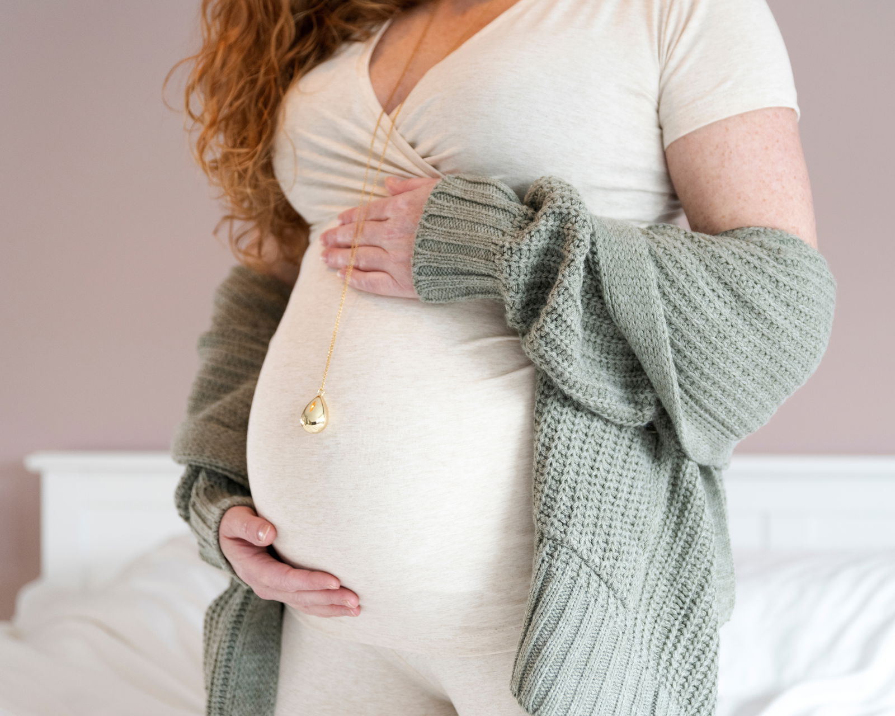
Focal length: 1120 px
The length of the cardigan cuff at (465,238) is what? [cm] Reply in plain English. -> Based on the photo, the length of the cardigan cuff at (465,238) is estimated at 10.5 cm.
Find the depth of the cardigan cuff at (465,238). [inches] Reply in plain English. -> From the lens, the cardigan cuff at (465,238) is about 34.0 in away.
